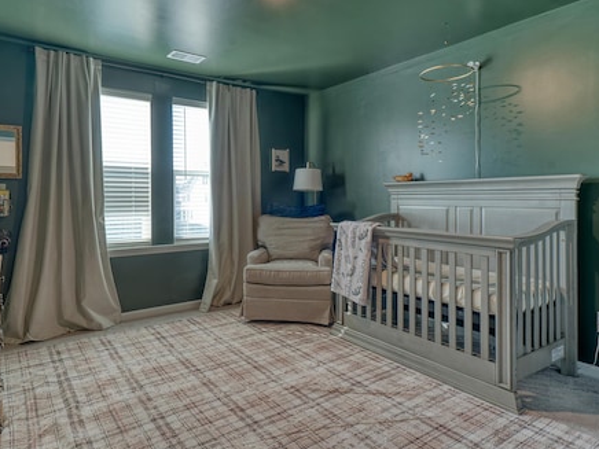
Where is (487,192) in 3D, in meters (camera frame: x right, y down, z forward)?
(1.34, -0.23, 2.91)

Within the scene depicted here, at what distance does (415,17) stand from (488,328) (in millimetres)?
2012

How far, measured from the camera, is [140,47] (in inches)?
121

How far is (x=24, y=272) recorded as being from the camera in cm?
300

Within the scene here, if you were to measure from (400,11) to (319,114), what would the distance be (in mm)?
2069

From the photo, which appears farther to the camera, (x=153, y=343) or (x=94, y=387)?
(x=153, y=343)

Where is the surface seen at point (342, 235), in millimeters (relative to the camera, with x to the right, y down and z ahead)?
(323, 77, 3048)

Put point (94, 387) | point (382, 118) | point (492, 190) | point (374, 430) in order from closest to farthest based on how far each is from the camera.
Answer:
point (374, 430)
point (94, 387)
point (492, 190)
point (382, 118)

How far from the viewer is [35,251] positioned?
3.07m

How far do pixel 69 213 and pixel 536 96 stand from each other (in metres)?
3.59

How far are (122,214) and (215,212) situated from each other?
0.85 metres

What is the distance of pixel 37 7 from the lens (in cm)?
238

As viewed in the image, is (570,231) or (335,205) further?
(335,205)

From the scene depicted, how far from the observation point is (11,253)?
9.95ft

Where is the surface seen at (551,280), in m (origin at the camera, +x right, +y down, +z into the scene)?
(1.48, 0.32, 2.42)

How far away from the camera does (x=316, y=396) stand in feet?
7.38

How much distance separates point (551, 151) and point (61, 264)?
3709 millimetres

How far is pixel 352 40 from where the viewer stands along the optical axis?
304cm

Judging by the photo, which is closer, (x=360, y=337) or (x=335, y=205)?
(x=360, y=337)

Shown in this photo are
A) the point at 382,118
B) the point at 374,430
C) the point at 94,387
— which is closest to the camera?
the point at 374,430

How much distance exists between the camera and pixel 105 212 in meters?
3.46

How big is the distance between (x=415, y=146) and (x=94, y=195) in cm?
280

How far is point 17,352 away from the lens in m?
2.84
